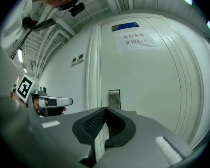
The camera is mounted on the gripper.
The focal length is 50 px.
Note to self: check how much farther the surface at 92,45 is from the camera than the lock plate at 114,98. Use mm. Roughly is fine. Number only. 111
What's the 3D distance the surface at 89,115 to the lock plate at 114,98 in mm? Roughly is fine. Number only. 254
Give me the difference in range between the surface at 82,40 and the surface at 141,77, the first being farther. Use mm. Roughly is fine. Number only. 277
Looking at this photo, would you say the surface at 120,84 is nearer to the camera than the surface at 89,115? No
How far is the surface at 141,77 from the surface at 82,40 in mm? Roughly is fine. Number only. 796
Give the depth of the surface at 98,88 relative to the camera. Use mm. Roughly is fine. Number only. 362
